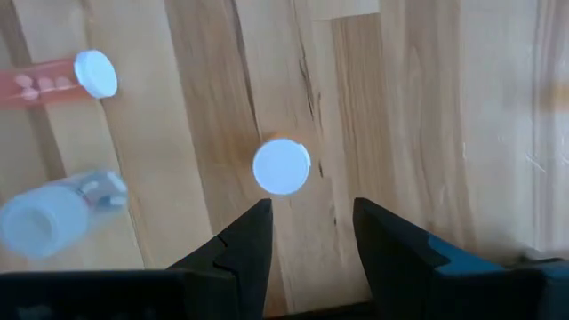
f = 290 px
To pass between the white cap seen at <281, 161> and the white bottle seen at <48, 217> without going around either, which side of the white cap seen at <281, 161> should the fingers skim past, left or right?
Answer: Left.
To set a block down between the white cap seen at <281, 161> and the pink-orange bottle seen at <92, 79> in the image, which side of the white cap seen at <281, 161> should it go on, right or left?
Answer: Left.
From the wrist camera's view, if the gripper slides left, is it moving toward or away from the pink-orange bottle seen at <92, 79>?
Answer: Toward.
